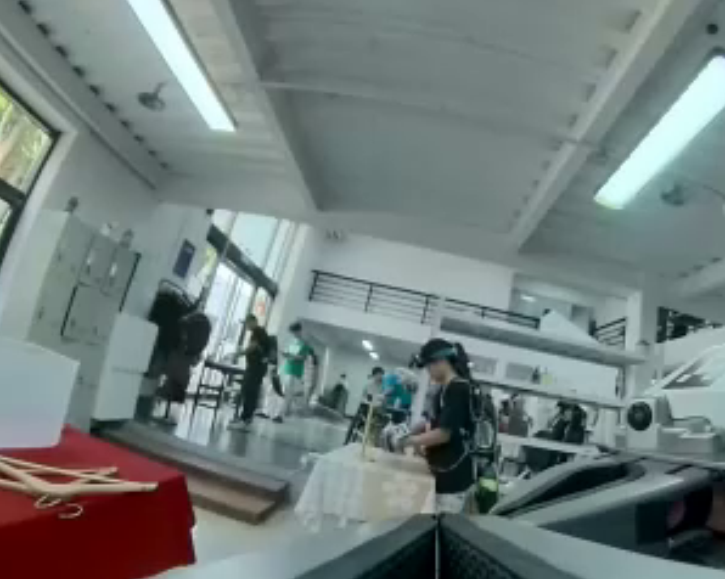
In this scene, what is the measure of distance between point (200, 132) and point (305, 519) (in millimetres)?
3249

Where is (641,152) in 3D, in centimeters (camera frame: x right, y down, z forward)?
(139.1, -76.2, 152.4)

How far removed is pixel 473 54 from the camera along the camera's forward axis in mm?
1835

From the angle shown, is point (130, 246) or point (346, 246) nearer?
point (130, 246)

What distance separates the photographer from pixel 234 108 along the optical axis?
112.09 inches

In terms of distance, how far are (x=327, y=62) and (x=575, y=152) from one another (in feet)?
5.340

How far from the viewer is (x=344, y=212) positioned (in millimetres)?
3771

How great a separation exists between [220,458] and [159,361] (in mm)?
1364

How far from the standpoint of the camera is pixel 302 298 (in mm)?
5011

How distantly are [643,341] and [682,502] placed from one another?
3.892 metres

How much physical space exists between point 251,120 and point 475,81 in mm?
1815

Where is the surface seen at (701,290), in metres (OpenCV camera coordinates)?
(3.351, -0.078, 2.733)

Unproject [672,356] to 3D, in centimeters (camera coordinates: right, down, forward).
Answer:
(371.8, 74.7, 341.8)

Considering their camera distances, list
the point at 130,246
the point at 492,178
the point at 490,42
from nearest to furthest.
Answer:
the point at 490,42
the point at 492,178
the point at 130,246

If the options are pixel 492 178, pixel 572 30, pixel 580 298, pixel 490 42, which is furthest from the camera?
pixel 580 298

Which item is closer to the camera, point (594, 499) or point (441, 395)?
point (594, 499)

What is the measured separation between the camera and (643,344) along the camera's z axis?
292.8cm

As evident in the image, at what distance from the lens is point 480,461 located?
195.2 centimetres

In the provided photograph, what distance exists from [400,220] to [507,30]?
219.0 centimetres

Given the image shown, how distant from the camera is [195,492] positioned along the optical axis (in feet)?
9.033

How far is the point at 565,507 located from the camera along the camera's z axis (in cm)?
12.5

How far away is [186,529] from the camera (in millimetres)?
964

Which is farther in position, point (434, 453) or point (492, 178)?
point (492, 178)
